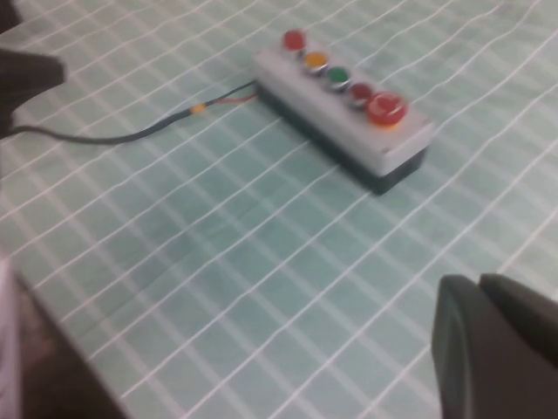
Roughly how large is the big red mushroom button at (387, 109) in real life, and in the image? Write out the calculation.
Actual size ≈ 3.6 cm
Edges: (370, 98), (401, 119)
Size in the image = sqrt((401 - 370)^2 + (119 - 98)^2) = 37 px
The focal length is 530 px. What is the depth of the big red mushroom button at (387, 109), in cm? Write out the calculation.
Depth = focal length * actual size / size in the image = 530 * 3.6 / 37 = 51.6 cm
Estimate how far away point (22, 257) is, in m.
0.519
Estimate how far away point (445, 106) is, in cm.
61.1
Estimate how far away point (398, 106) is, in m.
0.502
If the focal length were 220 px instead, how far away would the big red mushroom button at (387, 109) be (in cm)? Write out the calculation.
Depth = focal length * actual size / size in the image = 220 * 3.6 / 37 = 21.4 cm
